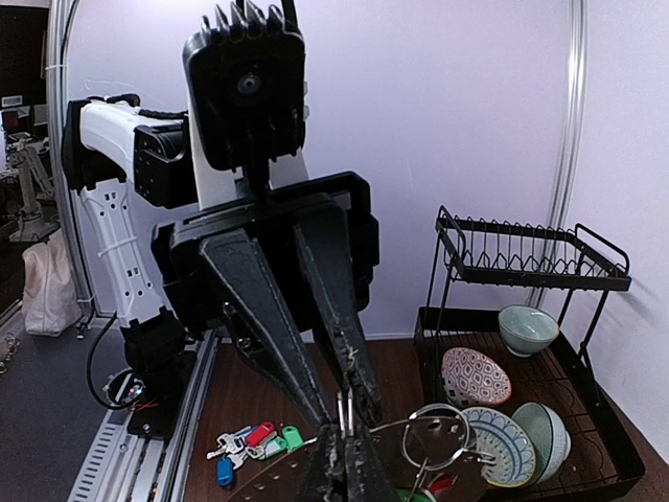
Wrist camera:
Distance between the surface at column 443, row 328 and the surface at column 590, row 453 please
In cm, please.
About 37 centimeters.
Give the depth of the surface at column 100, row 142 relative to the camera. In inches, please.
12 inches.
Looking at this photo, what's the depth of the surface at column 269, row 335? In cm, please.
The depth is 11 centimeters.
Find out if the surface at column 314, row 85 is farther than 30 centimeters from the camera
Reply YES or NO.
YES
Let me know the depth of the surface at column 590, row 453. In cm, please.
It's about 36 centimeters away.
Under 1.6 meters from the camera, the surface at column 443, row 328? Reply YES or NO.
YES
